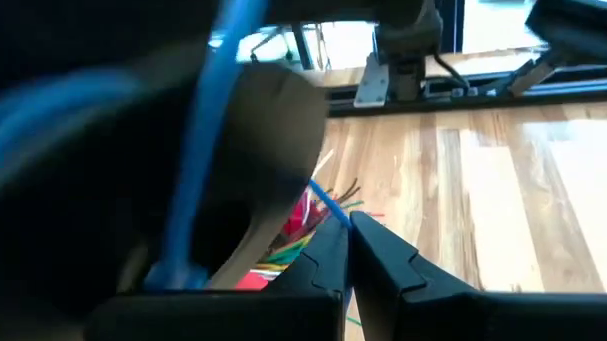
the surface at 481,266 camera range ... 11.2 inches
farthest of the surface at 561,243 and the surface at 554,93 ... The surface at 554,93
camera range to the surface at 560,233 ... 11.2 inches
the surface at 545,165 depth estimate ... 13.2 inches
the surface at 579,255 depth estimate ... 10.5 inches
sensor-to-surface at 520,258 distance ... 11.0 inches
